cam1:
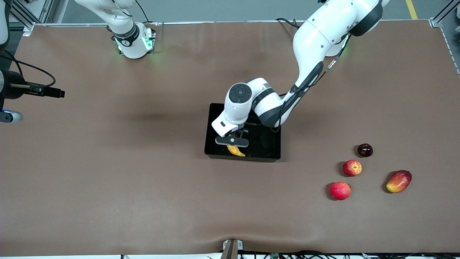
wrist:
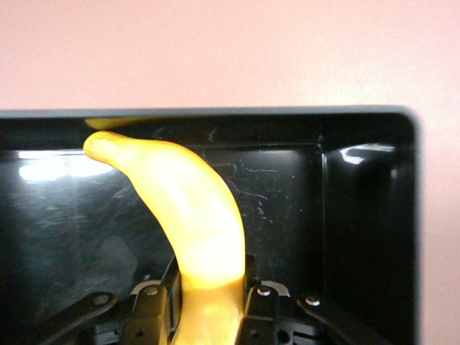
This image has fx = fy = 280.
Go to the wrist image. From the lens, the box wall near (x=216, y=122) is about 14 centimetres away.
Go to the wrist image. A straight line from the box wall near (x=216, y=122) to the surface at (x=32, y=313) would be 22 centimetres long.
